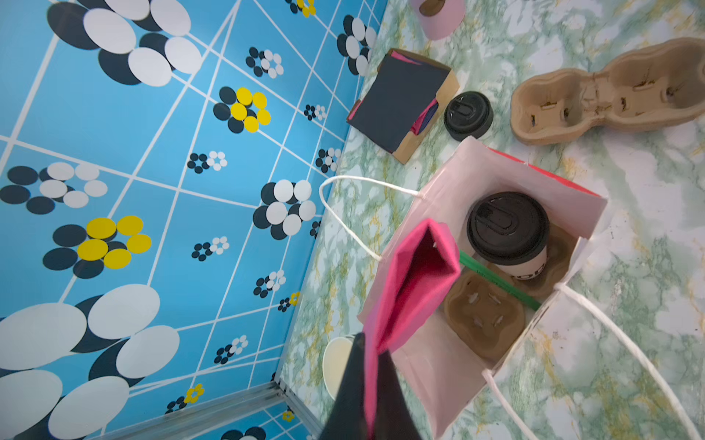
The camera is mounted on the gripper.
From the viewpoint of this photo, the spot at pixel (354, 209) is 0.646 m away.
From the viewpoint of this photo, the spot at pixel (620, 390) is 0.312 m away.
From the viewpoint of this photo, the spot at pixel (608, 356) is 0.325 m away.
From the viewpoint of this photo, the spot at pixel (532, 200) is 0.291 m away.
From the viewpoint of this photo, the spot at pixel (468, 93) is 0.485 m away.
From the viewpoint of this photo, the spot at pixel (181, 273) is 0.498 m away.
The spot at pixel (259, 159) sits 0.581 m from the camera.
